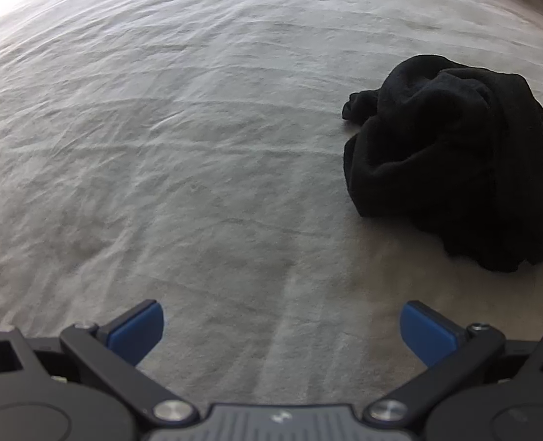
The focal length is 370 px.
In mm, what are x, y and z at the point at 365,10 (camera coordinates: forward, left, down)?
(430, -126, -286)

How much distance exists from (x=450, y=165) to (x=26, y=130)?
352mm

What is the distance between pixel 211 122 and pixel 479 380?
0.843 feet

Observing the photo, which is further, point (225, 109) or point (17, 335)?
point (225, 109)

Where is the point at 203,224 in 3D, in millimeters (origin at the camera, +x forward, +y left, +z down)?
(220, 41, 3)

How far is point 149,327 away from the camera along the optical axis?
4.87 inches

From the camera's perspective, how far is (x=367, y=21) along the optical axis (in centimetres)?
40.6

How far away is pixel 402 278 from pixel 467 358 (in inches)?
5.09

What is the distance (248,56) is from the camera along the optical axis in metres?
0.34

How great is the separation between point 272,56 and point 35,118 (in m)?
0.25

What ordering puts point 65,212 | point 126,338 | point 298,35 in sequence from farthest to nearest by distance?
point 298,35
point 65,212
point 126,338

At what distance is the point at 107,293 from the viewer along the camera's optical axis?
192 mm

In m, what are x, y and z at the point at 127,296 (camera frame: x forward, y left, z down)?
(0.191, 0.080, 0.042)

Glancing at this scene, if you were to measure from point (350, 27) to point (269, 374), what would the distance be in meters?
0.39

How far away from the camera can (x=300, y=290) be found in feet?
0.64

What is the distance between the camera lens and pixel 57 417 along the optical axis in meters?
0.05

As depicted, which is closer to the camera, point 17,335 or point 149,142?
point 17,335

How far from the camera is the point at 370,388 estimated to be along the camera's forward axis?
162mm

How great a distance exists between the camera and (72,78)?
1.111ft

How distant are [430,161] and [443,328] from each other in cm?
10.6

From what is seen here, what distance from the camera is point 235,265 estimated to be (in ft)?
0.67

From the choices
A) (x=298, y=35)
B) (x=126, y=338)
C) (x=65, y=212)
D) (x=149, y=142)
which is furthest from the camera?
(x=298, y=35)

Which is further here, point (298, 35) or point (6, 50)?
point (6, 50)
